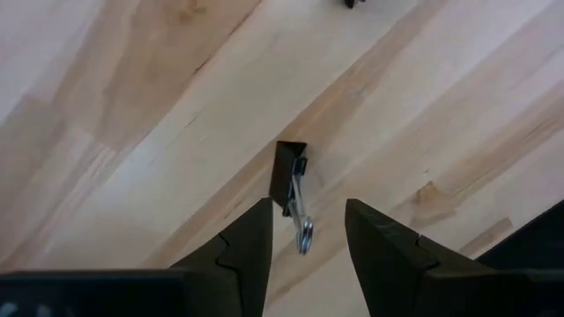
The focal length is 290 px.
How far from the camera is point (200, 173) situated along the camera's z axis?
5.56 inches

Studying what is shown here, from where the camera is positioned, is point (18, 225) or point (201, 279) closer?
point (201, 279)

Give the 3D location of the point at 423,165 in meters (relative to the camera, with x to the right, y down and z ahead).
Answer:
(0.083, 0.003, 0.170)

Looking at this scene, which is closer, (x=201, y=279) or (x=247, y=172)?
(x=201, y=279)

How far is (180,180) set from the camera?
0.14 meters

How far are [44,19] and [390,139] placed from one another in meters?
0.16

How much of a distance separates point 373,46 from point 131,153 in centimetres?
12.0

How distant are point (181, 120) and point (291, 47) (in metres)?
0.06

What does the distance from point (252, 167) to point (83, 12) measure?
91 mm

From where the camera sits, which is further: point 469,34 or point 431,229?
point 431,229

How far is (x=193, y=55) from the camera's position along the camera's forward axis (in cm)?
11.5

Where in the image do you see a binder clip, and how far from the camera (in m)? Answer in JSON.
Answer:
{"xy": [291, 180], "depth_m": 0.137}

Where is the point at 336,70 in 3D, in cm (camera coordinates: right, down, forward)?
(2.4, -4.2, 13.1)

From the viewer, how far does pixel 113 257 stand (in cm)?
15.3

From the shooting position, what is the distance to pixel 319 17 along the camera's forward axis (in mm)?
119

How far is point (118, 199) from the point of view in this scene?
0.453ft

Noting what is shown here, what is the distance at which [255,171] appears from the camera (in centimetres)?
14.7

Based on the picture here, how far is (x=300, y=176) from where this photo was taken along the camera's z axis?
6.07 inches
